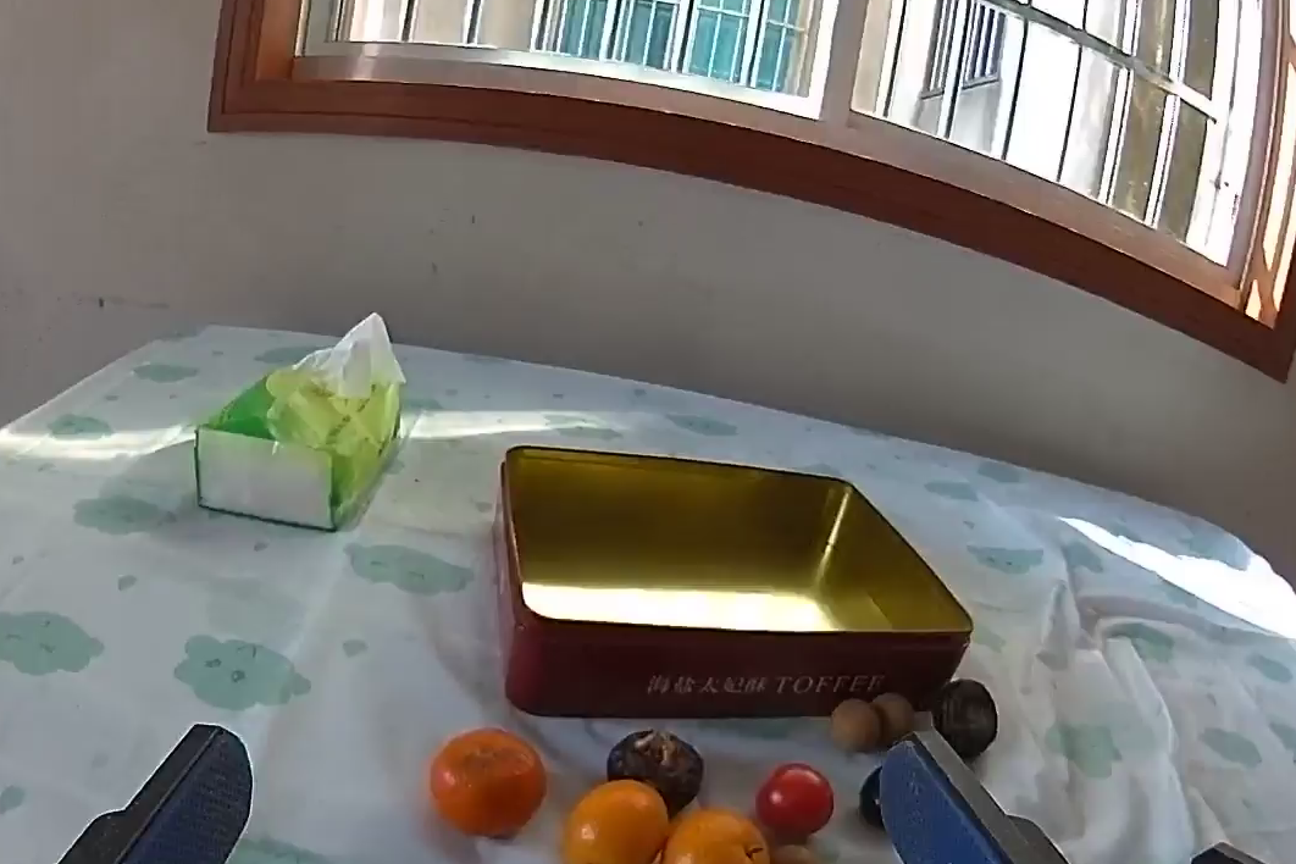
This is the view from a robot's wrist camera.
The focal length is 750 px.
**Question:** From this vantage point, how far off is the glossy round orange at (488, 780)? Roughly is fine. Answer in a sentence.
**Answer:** I'd estimate 10 inches.

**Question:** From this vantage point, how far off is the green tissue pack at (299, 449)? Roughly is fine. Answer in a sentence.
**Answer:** I'd estimate 16 inches.

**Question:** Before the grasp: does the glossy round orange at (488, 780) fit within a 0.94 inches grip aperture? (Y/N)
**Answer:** N

